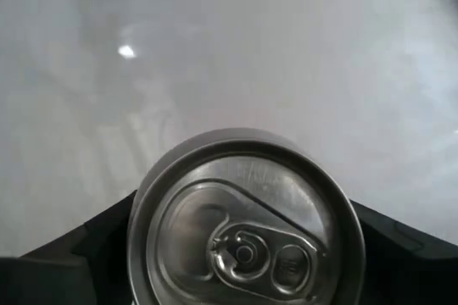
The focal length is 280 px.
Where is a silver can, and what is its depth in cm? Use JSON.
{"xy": [245, 237], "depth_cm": 7.8}
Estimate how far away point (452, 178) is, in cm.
27.0
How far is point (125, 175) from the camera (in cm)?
26.8
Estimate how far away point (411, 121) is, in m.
0.28
